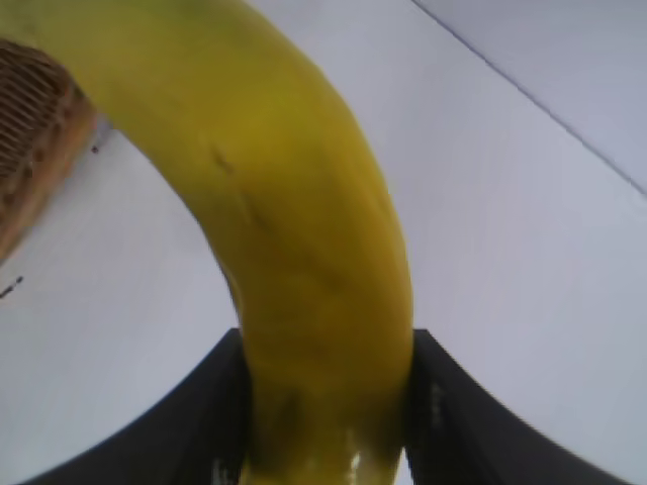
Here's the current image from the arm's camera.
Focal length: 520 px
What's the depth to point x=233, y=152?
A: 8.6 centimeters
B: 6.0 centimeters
A

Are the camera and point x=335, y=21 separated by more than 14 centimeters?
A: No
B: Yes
B

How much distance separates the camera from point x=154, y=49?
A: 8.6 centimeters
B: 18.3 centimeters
A

